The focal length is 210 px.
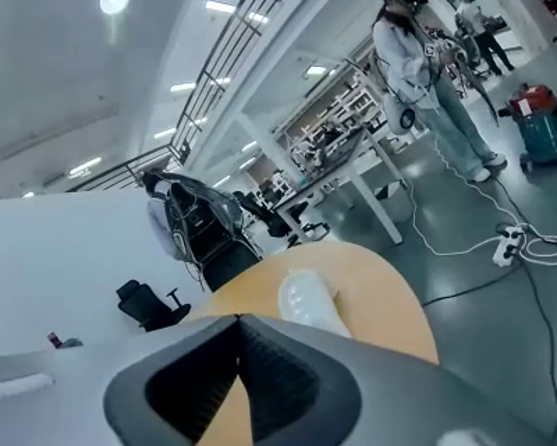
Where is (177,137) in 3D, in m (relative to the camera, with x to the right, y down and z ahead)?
(-2.646, -2.298, 4.890)

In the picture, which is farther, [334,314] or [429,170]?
[429,170]

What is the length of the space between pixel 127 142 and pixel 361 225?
7.07m

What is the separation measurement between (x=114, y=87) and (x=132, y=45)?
1162 mm

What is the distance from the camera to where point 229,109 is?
3664mm

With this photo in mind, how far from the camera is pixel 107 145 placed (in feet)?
16.07

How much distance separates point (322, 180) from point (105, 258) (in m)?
2.68

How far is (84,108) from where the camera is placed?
3335 mm

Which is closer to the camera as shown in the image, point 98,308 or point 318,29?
point 98,308

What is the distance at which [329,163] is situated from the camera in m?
1.57

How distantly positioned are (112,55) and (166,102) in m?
2.39

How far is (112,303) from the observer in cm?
192.3

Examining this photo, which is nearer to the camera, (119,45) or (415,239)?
(415,239)

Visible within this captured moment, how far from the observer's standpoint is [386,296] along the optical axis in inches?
12.36

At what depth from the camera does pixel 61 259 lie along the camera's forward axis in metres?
1.68

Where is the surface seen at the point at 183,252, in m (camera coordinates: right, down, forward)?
(-0.542, 0.177, 1.113)

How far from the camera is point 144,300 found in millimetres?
2057
